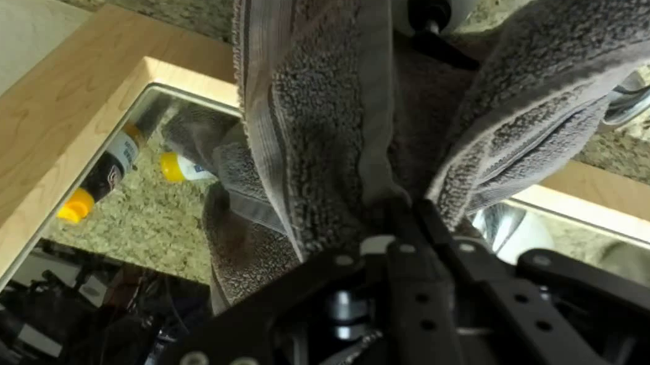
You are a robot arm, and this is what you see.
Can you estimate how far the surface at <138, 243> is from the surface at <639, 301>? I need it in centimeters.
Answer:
Approximately 80.9 centimeters
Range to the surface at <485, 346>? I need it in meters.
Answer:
Approximately 0.092 meters
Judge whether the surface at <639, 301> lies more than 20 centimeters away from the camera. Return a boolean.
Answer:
False
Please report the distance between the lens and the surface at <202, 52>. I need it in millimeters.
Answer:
Approximately 373 millimeters
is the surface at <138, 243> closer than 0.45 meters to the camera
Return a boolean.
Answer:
False
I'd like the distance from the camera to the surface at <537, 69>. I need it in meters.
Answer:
Approximately 0.145 meters
